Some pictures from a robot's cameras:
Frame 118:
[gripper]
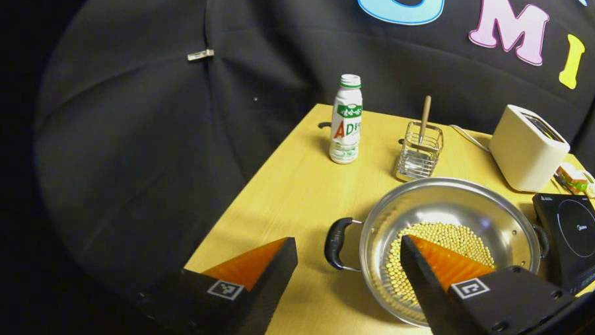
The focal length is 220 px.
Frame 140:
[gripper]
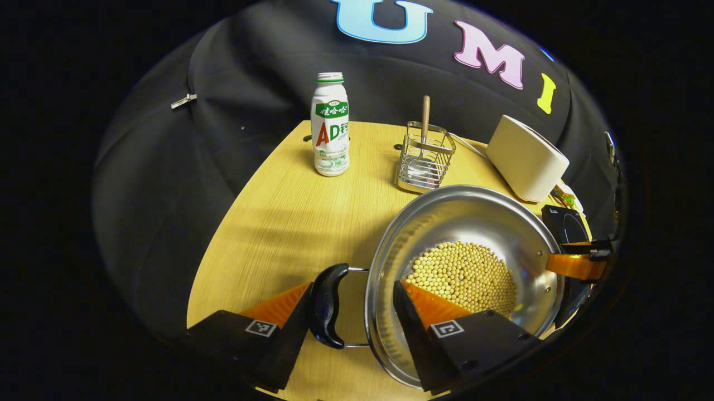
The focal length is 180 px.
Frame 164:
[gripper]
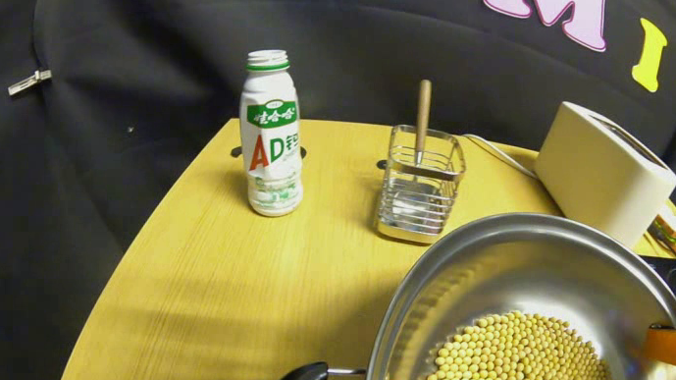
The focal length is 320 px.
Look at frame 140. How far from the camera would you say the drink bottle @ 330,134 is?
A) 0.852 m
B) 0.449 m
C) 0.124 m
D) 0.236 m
D) 0.236 m
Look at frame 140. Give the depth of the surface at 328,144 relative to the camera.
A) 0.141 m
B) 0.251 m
B) 0.251 m
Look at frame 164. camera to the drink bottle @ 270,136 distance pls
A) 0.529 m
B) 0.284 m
B) 0.284 m
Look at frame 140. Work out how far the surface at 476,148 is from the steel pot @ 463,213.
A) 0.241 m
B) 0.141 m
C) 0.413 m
C) 0.413 m
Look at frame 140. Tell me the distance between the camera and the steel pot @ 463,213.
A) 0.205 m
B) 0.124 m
A) 0.205 m
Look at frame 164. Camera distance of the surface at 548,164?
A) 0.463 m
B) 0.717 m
A) 0.463 m
